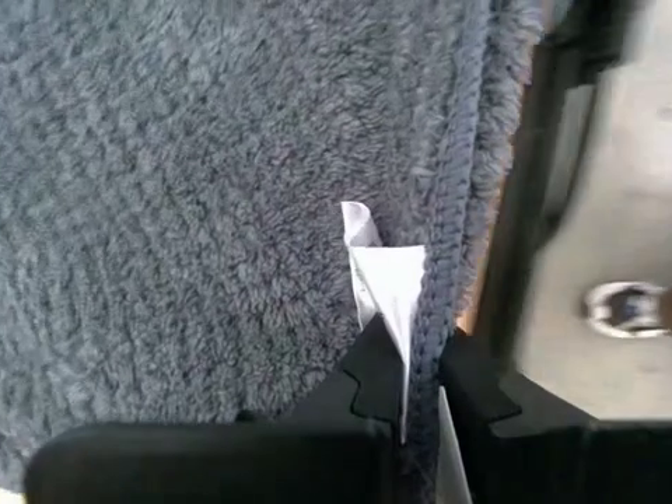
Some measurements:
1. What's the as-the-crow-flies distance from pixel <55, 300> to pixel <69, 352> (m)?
0.018 m
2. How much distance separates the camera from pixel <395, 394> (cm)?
6.6 cm
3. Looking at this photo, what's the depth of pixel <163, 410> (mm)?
149 mm
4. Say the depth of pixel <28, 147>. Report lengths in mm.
156 mm
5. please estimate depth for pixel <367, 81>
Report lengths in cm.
14.3 cm
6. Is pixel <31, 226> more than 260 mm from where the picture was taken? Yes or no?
No
